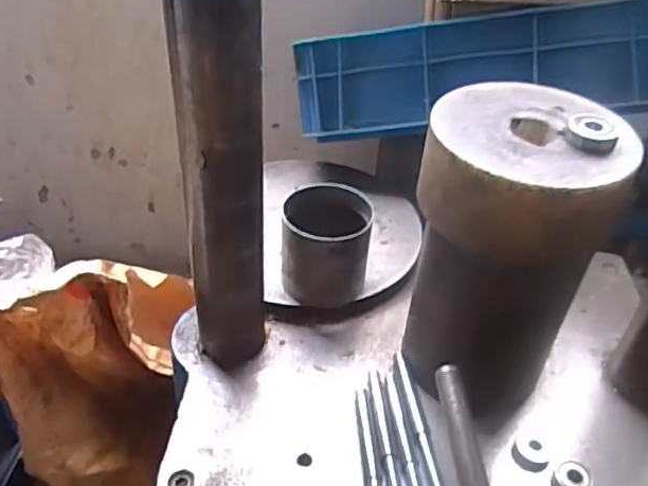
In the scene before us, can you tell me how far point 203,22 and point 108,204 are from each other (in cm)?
91.6

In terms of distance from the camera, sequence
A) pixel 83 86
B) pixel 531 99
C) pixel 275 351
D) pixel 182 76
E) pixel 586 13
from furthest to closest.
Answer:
pixel 83 86, pixel 586 13, pixel 275 351, pixel 531 99, pixel 182 76

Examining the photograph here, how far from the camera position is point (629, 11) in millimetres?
692

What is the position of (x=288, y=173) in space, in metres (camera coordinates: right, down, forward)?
(-0.045, -0.089, 0.808)

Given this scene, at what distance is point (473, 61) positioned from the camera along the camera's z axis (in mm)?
727

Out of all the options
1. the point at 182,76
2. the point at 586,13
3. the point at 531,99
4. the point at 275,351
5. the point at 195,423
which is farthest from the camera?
the point at 586,13

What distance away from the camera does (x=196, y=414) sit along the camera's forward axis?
553mm

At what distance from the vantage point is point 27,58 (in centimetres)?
105.6

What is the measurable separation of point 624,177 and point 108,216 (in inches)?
41.38

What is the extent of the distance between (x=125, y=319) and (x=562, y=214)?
47.9cm

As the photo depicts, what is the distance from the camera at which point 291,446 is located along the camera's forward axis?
0.54m

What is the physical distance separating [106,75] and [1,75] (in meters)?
0.18

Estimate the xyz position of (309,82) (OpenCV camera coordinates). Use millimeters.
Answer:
(-17, -192, 763)

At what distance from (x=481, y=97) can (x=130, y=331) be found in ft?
1.52

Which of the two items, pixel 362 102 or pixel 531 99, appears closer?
pixel 531 99

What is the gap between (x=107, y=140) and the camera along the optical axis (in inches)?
45.48

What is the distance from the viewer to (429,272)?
1.766 ft

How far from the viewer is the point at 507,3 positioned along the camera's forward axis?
28.86 inches

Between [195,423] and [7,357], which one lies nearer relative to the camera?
[195,423]

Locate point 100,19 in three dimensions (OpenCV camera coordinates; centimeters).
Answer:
(-36.0, -35.9, 102.1)

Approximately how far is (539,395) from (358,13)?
64.6 centimetres

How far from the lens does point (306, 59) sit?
29.76 inches
